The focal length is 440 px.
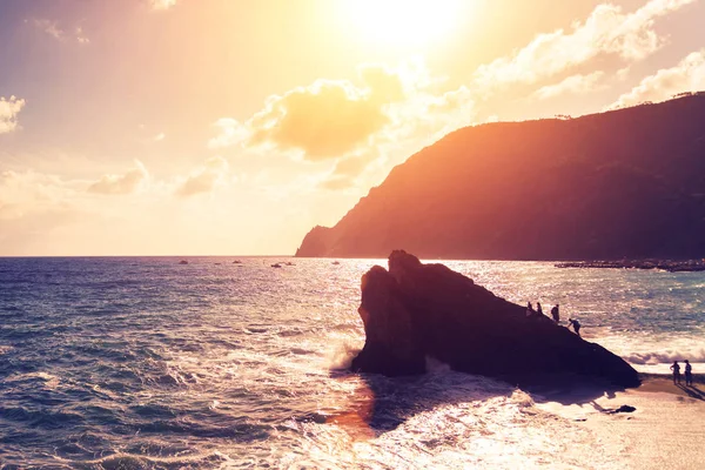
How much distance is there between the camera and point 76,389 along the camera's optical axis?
23469mm

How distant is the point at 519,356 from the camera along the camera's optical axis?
89.4ft

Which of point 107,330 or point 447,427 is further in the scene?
point 107,330

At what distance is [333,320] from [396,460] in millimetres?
33219

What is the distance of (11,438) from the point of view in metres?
17.4

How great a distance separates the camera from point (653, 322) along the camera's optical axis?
4238cm

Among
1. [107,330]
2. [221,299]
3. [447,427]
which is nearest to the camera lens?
[447,427]

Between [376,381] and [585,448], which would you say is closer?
[585,448]

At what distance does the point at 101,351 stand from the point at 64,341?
6.49 m

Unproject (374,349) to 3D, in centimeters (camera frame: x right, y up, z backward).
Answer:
(140, -740, -2814)

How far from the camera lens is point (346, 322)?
4681 cm

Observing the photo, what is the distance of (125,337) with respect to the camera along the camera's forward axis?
36.3m

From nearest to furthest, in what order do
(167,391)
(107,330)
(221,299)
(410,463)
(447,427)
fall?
(410,463), (447,427), (167,391), (107,330), (221,299)

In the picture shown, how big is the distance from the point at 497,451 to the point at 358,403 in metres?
7.52

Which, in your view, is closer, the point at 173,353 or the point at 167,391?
the point at 167,391

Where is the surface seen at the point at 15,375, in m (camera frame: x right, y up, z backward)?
(-20.14, -8.40, -26.05)

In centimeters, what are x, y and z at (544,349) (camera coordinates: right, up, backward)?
(1200, -716, -2720)

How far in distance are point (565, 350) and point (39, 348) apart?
37.4m

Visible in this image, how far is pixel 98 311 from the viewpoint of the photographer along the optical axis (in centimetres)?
5178

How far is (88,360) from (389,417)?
71.4 ft

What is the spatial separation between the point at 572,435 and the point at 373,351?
13.0 m

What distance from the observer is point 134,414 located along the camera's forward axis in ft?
65.6

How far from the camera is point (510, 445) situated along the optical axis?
656 inches
